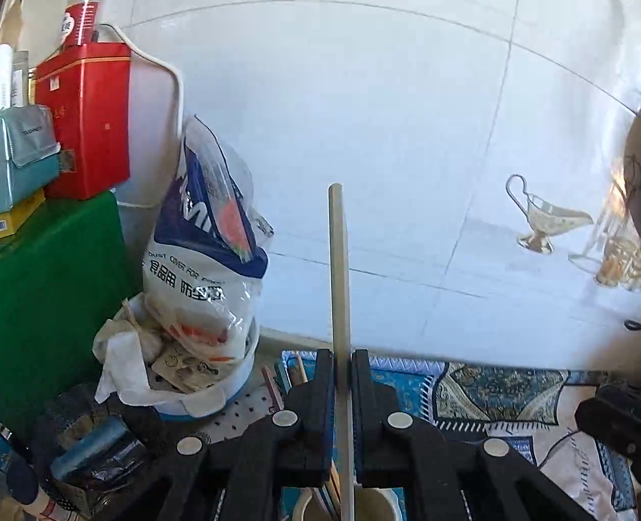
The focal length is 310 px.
How far into the scene is the printed gravy boat at [546, 219], counting from the camera?
About 0.279 m
How far does the camera sit from the printed plastic bag at [208, 239]?
About 0.242 m
How much distance separates the camera from the long pale utensil at [340, 279]?
About 0.115 m
